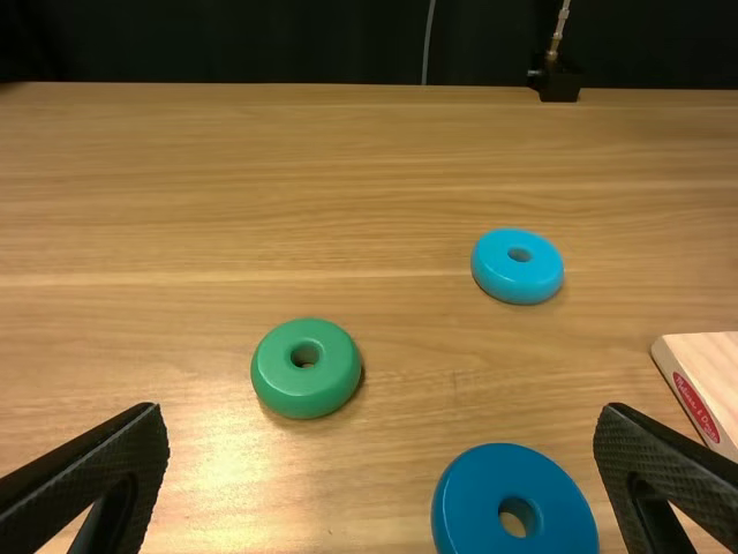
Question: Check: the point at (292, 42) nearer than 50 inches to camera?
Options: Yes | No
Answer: Yes

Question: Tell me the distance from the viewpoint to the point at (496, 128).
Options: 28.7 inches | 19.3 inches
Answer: 19.3 inches

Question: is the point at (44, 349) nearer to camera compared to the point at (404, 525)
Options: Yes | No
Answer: No

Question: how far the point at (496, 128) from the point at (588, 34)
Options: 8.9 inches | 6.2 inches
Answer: 8.9 inches

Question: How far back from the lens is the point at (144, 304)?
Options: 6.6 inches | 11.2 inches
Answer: 11.2 inches

